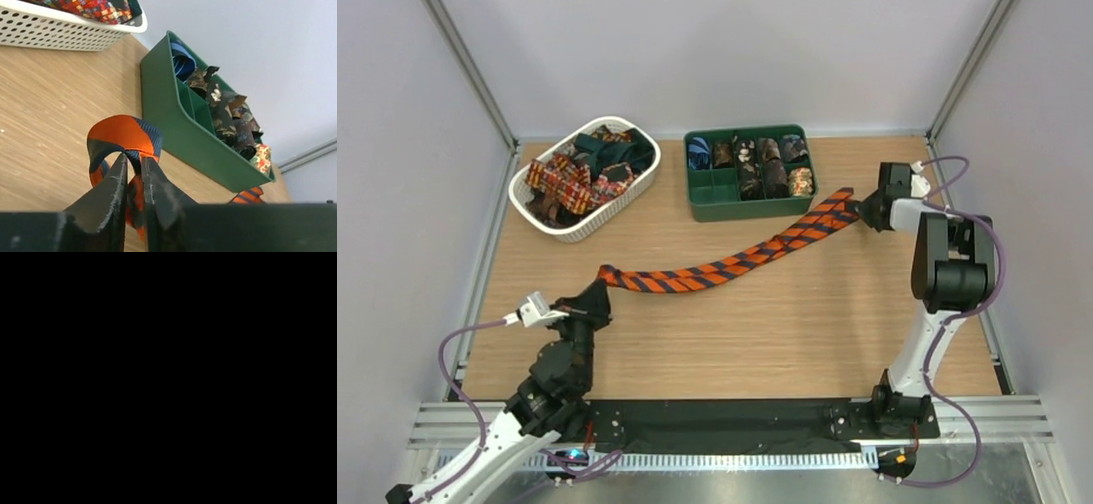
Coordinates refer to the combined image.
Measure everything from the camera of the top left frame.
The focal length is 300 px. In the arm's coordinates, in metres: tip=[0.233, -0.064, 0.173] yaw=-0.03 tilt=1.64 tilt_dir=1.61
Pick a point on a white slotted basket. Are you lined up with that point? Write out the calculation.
White slotted basket: pixel (12, 19)
Spot straight below the gripper: (136, 165)
Error right in the image ≈ -0.077 m
Error up in the image ≈ 0.201 m
Image right, in the arm's axes = (cos(yaw), sin(yaw)) = (cos(-0.03), sin(-0.03)) = (1.000, -0.030)
Image up, in the arm's axes = (-sin(yaw), cos(yaw)) = (0.030, 1.000)
Move = error right × image right + error up × image up = -0.077 × (1.000, -0.030) + 0.201 × (0.030, 1.000) = (-0.071, 0.203) m
Goal = tip + move = (0.233, -0.064) + (-0.071, 0.203) = (0.162, 0.139) m
Length of the move = √((-0.071)² + 0.203²) = 0.215 m
Lined up (within 0.02 m)? 0.215 ≥ 0.02, so no
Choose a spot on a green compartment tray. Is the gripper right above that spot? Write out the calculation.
Green compartment tray: pixel (192, 135)
Spot straight below the gripper: (136, 165)
Error right in the image ≈ 0.213 m
Error up in the image ≈ 0.231 m
Image right, in the arm's axes = (cos(yaw), sin(yaw)) = (cos(-0.03), sin(-0.03)) = (1.000, -0.030)
Image up, in the arm's axes = (-sin(yaw), cos(yaw)) = (0.030, 1.000)
Move = error right × image right + error up × image up = 0.213 × (1.000, -0.030) + 0.231 × (0.030, 1.000) = (0.220, 0.225) m
Goal = tip + move = (0.233, -0.064) + (0.220, 0.225) = (0.453, 0.161) m
Length of the move = √(0.220² + 0.225²) = 0.315 m
Lined up (within 0.02 m)? 0.315 ≥ 0.02, so no
